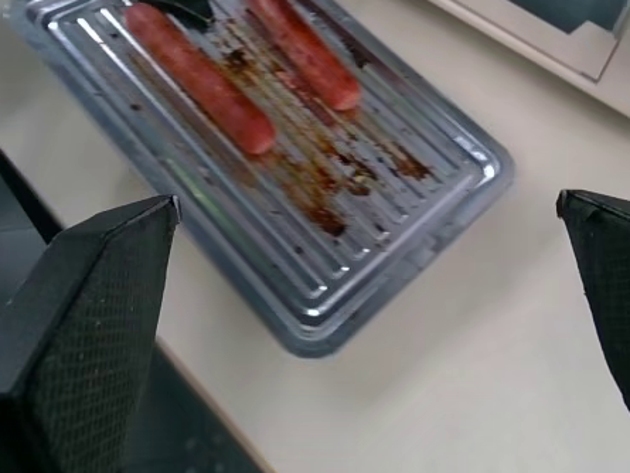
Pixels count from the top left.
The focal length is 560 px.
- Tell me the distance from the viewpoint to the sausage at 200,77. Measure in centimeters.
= 27.2
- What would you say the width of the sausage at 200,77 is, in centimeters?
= 2.1
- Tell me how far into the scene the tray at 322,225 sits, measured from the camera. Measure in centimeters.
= 24.9
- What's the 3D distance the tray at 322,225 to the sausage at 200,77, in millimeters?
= 95
